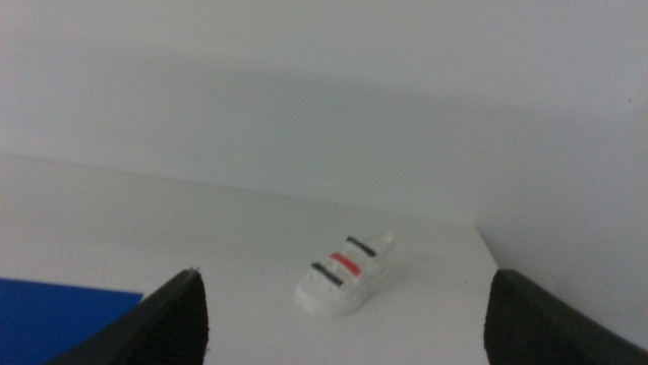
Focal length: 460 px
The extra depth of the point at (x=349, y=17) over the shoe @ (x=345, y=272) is 5.1 inches.
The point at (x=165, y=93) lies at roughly 23.9 inches from the camera.
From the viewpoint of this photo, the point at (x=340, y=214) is 24.9 inches away.
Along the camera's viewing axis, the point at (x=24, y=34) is 23.0 inches out.
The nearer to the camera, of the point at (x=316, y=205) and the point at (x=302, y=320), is the point at (x=302, y=320).
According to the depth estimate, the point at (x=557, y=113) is 24.0 inches from the camera.
